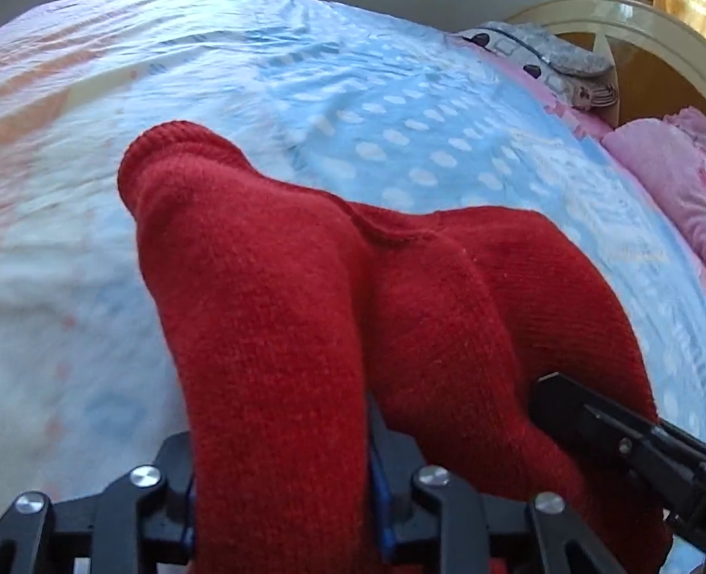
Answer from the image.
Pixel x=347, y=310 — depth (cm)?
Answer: 10.7cm
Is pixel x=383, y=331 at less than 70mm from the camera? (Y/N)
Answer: N
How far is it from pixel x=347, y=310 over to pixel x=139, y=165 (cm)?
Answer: 10.6cm
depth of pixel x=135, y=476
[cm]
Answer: 6.8cm
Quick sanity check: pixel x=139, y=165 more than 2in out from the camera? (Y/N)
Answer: Y
